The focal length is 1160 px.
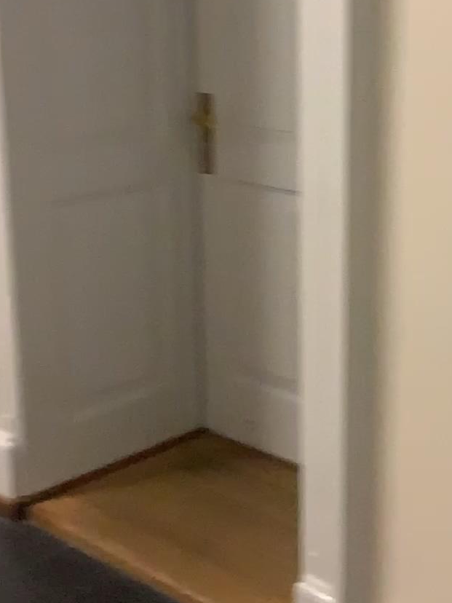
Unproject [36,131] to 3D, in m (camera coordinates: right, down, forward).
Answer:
(-0.49, -0.44, 3.03)

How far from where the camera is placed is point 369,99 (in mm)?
2028

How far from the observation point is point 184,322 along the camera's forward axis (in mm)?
3510

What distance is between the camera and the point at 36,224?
10.1ft

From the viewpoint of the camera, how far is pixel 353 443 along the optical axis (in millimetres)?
2254

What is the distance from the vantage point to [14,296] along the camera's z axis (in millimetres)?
3058

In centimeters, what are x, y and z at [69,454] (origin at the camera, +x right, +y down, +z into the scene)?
(-43, 42, 334)

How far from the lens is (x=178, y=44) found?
3289mm

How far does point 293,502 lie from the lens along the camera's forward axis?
305 cm

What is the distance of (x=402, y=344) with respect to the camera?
83.5 inches

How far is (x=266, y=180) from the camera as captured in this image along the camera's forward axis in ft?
9.91
